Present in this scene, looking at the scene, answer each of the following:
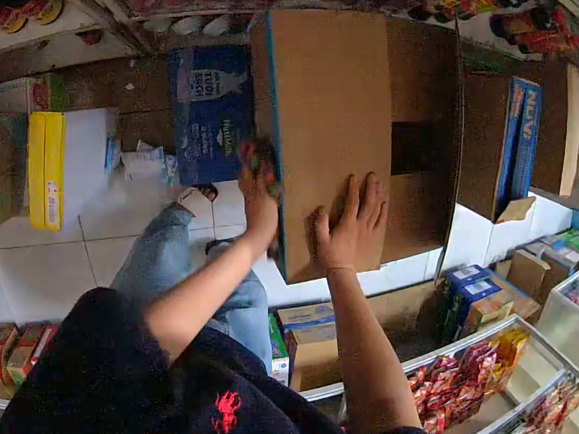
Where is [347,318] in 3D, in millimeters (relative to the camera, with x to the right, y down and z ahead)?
(75, 126, 388)

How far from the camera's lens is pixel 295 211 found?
1.471 ft

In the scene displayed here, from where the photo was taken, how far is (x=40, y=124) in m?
0.47

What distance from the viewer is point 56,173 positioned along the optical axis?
1.699ft

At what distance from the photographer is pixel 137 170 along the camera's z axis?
3.032 ft

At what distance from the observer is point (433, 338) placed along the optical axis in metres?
1.44

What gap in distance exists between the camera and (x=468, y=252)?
1.56 m

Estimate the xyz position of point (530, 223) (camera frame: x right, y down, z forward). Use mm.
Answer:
(1557, 45, 1652)

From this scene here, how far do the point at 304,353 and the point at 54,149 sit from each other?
1.01m

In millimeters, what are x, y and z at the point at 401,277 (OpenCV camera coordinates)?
(521, 275, 1413)

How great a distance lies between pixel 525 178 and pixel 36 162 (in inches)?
38.69

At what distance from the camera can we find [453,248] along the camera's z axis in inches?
60.29

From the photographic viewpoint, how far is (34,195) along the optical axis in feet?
1.67

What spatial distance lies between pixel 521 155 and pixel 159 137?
0.92m

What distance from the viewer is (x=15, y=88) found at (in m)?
0.49
